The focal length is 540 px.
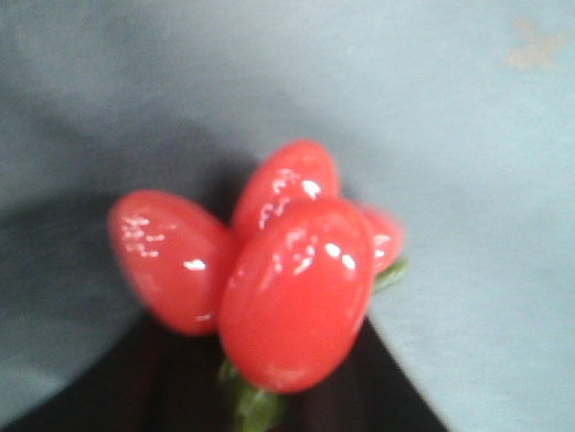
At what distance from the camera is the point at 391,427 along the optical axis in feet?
0.25

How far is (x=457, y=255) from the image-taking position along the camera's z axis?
14.4cm

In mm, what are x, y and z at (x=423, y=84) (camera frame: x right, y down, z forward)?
(32, -31, 129)

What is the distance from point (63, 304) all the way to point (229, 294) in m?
0.06

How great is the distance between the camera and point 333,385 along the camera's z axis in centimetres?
8.3

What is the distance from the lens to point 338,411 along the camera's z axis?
0.258 ft

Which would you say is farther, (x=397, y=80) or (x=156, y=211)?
(x=397, y=80)

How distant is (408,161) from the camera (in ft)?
0.44

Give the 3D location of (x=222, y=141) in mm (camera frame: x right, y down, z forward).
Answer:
(-15, -17, 122)

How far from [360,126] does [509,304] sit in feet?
0.21

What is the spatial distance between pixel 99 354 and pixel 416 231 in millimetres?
80

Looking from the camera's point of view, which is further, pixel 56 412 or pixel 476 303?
pixel 476 303

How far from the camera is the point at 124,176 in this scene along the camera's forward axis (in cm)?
11.9

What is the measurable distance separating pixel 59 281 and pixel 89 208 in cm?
1.9

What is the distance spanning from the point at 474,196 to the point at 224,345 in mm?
84

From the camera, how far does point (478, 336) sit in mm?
152

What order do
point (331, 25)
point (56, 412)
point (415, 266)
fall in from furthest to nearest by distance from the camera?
point (415, 266) → point (331, 25) → point (56, 412)

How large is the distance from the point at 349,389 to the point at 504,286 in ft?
0.27

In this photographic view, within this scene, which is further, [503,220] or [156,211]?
[503,220]

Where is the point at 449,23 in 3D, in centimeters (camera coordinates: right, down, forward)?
(3.8, -4.5, 12.7)

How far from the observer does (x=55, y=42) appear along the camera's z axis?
0.359 ft

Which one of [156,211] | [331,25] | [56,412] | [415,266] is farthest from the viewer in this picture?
[415,266]

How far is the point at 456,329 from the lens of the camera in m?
0.15
